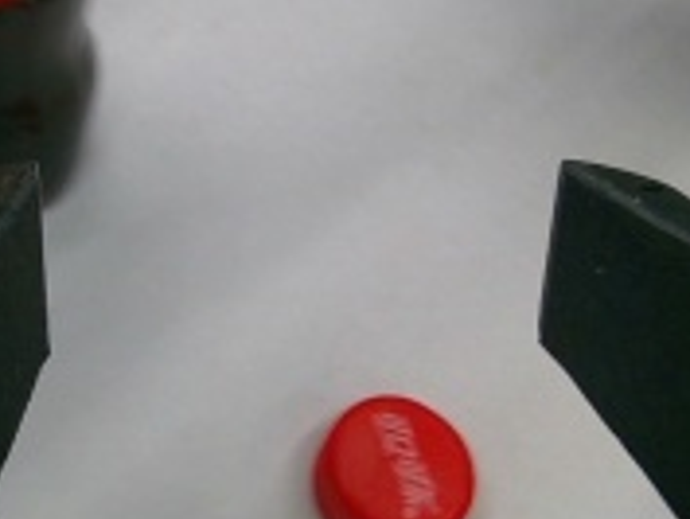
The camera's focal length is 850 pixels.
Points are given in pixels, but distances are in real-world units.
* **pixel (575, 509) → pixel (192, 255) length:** 0.100 m.
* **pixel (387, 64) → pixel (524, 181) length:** 0.055 m.
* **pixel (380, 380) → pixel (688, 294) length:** 0.111 m.
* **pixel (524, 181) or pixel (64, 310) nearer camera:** Pixel (64, 310).
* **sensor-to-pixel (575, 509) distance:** 0.185 m.
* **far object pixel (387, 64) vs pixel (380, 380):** Pixel (387, 64).
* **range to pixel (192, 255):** 0.201 m.
